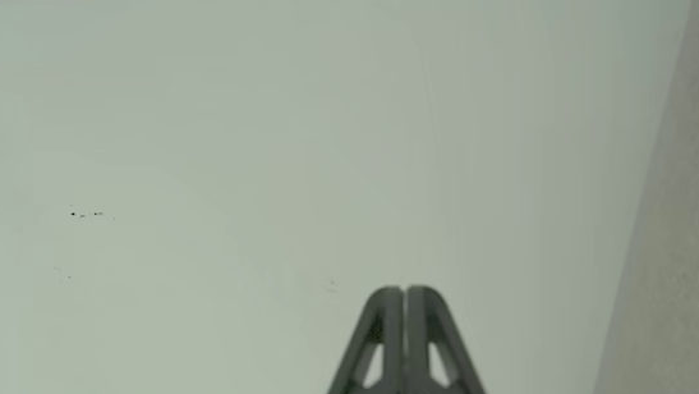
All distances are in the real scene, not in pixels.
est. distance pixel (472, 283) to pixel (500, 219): 8 cm
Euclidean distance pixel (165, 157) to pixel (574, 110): 39 cm
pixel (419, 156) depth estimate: 60 cm
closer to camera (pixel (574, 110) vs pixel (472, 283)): Pixel (574, 110)
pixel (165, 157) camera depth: 64 cm
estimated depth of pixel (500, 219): 63 cm
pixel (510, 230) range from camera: 63 cm
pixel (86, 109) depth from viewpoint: 62 cm
